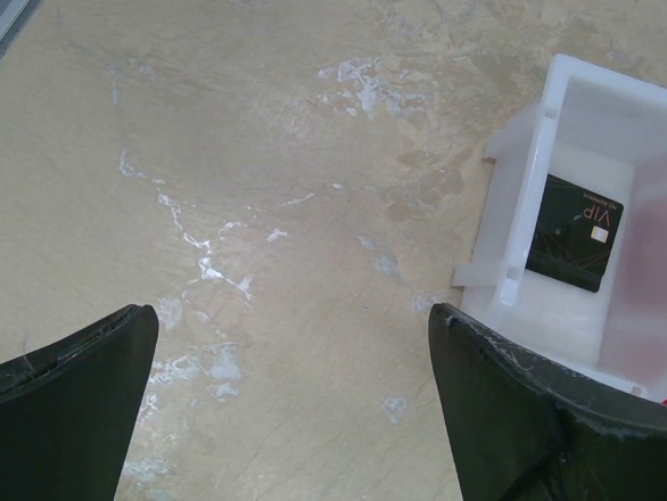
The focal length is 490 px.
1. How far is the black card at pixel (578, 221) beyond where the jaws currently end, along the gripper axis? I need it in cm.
14.5 centimeters.
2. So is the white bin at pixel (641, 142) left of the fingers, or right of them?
Right.
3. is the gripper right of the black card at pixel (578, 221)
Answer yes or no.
No.
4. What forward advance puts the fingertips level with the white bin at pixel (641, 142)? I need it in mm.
169 millimeters.
